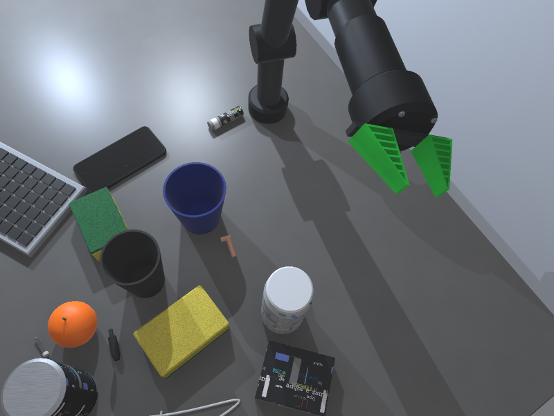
**What's the as-the-crow-flies distance from the jar seen at (286, 299) to the box seen at (296, 378)? (in millimetres)**
129 mm

**What's the as-the-crow-flies distance from the phone seen at (120, 159) to the hex key seen at (229, 245)? (in millimetres)**
237 mm

**What's the as-the-crow-flies distance from the surface at (113, 21) to the surface at (148, 289)? (in millimetres)**
577 mm

**What's the as-the-crow-flies distance from the surface at (260, 304) to the surface at (271, 152)? (in millimetres)**
265 mm

**What's the as-the-crow-flies distance from the surface at (357, 16) to the surface at (408, 66)? (in millimetres)**
502 mm

**What depth does the camera see the phone seen at (120, 159) at? (in millimetres)**
724 mm

**So how far away from us is the surface at (271, 152) in this picture? (in millimetres)**
759 mm

